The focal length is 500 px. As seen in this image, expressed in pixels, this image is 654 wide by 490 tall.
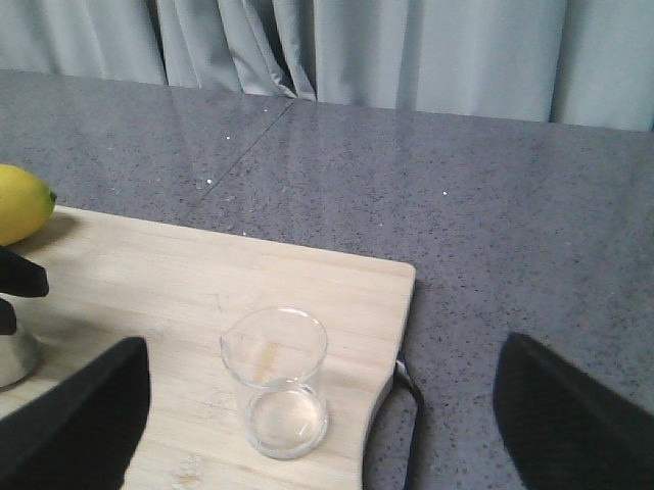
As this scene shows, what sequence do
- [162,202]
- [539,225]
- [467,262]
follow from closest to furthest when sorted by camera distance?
1. [467,262]
2. [539,225]
3. [162,202]

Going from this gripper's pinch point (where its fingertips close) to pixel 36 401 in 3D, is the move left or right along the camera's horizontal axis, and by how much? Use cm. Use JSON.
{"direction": "left", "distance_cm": 5.0}

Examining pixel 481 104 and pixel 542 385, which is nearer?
pixel 542 385

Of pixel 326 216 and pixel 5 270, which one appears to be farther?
pixel 326 216

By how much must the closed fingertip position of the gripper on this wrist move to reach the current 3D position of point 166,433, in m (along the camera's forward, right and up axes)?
(0.143, -0.086, -0.071)

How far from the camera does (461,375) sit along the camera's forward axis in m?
0.307

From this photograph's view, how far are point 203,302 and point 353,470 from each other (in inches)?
5.98

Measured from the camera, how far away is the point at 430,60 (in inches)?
24.42

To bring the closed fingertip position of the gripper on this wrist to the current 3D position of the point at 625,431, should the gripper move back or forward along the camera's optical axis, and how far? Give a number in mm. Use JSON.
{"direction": "back", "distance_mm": 43}

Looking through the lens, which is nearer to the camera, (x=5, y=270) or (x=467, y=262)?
(x=5, y=270)

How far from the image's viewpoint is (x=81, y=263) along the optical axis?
14.67 inches

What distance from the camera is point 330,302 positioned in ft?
1.101

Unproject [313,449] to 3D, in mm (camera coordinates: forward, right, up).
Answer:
(251, -9, -107)

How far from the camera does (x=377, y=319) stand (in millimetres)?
322

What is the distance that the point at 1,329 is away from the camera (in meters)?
0.256

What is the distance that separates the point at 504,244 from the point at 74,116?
545 mm

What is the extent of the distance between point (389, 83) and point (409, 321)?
1.303 ft

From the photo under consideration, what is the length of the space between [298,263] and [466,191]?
20.0 centimetres

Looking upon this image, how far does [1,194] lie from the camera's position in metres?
0.355

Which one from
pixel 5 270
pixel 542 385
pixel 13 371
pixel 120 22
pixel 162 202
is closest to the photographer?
pixel 542 385

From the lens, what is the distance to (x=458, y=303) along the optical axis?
1.171 ft

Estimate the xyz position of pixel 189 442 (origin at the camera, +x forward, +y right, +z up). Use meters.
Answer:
(0.255, -0.072, -0.106)

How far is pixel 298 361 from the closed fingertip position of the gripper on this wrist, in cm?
18.3

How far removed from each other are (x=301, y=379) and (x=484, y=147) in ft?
1.314

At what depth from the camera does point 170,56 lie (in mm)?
706

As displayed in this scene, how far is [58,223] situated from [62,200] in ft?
0.241

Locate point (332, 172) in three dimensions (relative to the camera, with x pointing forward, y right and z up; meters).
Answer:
(0.517, 0.002, 0.065)
